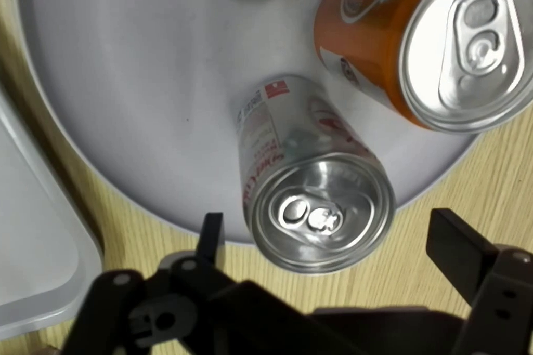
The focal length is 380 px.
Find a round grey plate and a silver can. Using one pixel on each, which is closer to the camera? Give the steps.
Round grey plate: at (151, 65), depth ≈ 21.2 cm
Silver can: at (317, 188), depth ≈ 13.3 cm
Depths: 13.3 < 21.2
Closer: silver can
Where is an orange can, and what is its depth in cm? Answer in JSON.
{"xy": [442, 57], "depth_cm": 11.8}
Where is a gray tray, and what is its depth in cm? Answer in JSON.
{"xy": [10, 259], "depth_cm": 26.1}
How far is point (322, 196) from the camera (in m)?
0.134
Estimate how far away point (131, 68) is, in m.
0.211
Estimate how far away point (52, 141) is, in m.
0.230
